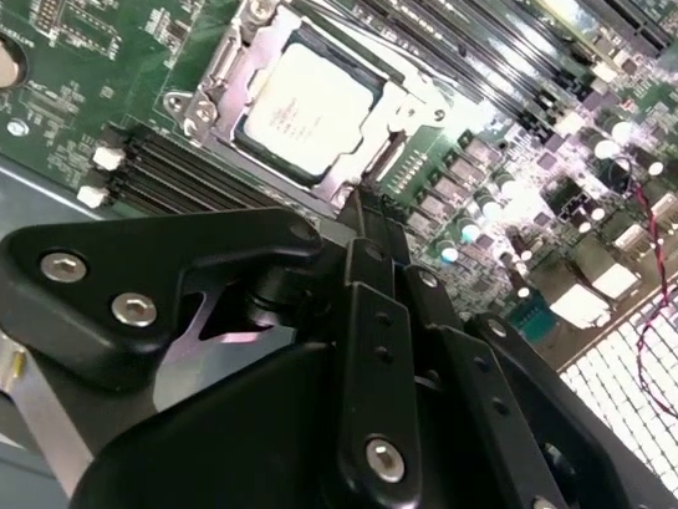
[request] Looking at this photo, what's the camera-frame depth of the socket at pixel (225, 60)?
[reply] 187mm.
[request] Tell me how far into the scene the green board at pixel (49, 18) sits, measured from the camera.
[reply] 184mm.
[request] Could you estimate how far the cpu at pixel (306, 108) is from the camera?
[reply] 196mm.
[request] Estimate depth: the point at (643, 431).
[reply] 190mm.
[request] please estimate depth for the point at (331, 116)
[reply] 198mm.
